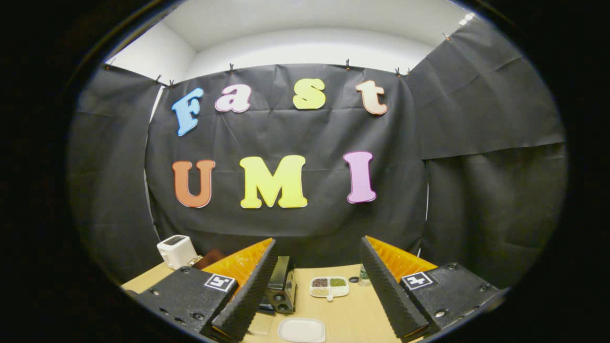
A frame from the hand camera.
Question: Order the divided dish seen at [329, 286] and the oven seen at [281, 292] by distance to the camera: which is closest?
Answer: the oven

